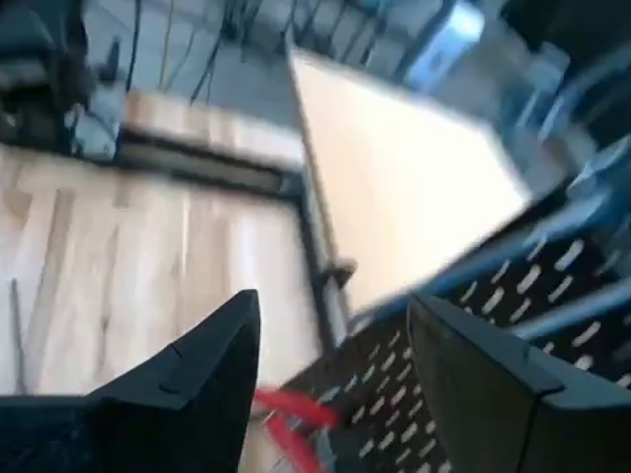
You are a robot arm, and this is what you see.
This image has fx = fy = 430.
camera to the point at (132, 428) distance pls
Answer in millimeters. 40mm
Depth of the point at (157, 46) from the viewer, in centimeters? 200.9cm
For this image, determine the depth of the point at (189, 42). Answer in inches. 85.2in
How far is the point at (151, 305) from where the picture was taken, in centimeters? 47.2cm
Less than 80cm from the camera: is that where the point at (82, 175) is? yes
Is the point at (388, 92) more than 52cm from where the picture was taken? yes
